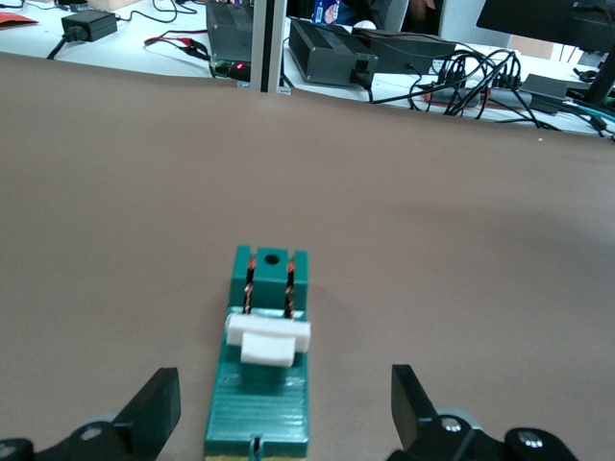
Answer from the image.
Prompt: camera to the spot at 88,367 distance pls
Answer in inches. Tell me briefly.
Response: The range from the camera to the spot at 88,367 is 7.5in.

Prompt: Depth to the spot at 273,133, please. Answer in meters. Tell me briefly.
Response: From the lens, the spot at 273,133 is about 0.436m away.

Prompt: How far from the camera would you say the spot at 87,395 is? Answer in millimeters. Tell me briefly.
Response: The range from the camera to the spot at 87,395 is 180mm.

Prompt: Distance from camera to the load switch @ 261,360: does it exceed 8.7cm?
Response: Yes.

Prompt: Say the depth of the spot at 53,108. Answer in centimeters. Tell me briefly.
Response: The spot at 53,108 appears at a camera distance of 40.4cm.

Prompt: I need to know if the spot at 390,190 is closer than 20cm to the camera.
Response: No.

